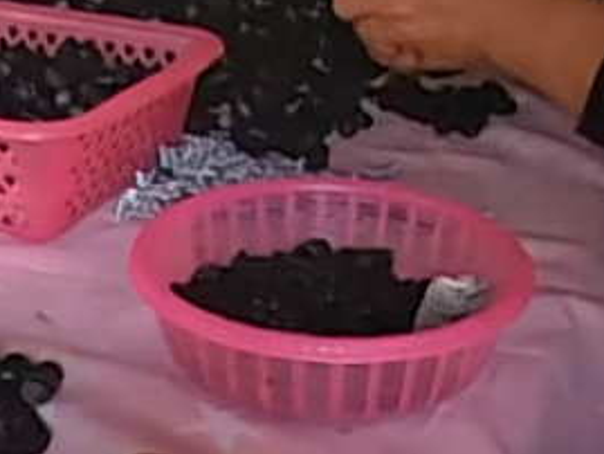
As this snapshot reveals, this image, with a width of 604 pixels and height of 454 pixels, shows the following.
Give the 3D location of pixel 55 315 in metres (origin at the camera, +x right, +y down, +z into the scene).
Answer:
(-0.115, 0.042, 0.584)

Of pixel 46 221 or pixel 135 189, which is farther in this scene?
pixel 135 189

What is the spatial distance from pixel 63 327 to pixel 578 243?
27.5 cm

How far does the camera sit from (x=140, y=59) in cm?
76.4

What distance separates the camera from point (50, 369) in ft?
1.727

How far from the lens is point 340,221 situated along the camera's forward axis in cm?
67.4

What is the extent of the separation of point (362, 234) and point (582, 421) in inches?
5.95

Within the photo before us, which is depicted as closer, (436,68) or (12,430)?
(12,430)

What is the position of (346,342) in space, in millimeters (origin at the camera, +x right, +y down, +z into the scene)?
(17, 43, 477)

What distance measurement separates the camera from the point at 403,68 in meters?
0.874

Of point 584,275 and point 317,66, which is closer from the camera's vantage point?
point 584,275

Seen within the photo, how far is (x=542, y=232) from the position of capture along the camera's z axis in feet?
2.254

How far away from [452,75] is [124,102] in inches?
13.25

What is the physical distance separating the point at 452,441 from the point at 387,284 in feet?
0.359

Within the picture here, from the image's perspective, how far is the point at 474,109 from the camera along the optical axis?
856 mm

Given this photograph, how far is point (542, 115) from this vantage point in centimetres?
84.7

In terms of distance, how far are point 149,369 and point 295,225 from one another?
0.543 ft

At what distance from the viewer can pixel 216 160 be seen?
0.728 meters

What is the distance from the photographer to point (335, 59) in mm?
914

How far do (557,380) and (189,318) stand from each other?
17.5cm

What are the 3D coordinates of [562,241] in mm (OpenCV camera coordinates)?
(136, 7, 680)

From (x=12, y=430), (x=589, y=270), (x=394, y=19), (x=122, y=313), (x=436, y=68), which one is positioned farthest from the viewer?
(x=436, y=68)

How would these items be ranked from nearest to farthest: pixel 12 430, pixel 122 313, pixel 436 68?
pixel 12 430, pixel 122 313, pixel 436 68
